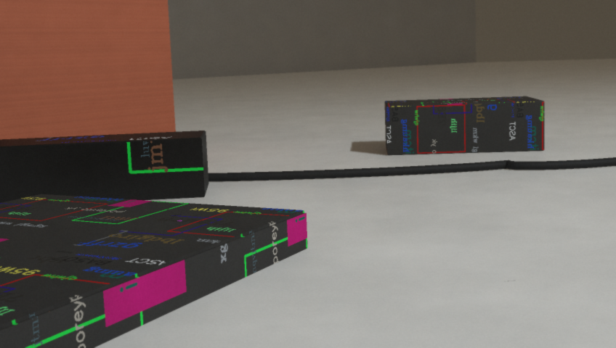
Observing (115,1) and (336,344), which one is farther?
(115,1)

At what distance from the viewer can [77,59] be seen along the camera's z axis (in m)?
0.676

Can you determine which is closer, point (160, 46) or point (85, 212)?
point (85, 212)

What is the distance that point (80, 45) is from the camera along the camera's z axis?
678 millimetres

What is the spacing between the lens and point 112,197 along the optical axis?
18.70 inches

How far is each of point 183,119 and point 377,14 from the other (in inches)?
151.25

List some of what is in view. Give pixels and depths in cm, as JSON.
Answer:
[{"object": "box", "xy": [464, 125], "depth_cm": 63.6}]

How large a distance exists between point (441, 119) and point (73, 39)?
30.5 cm

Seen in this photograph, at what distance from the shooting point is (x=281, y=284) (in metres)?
0.289

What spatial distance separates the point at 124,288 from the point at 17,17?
453mm

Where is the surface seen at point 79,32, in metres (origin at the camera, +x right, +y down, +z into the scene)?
(-0.188, -0.116, 0.676)

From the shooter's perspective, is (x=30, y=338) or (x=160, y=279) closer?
(x=30, y=338)

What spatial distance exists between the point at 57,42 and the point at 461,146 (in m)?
0.332

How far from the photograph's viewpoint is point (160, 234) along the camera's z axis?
0.993 feet

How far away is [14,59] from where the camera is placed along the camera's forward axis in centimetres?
63.3

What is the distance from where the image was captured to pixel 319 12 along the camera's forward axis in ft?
14.728

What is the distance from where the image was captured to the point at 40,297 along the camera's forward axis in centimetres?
22.6

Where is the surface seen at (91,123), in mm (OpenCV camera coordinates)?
(-182, -42, 691)
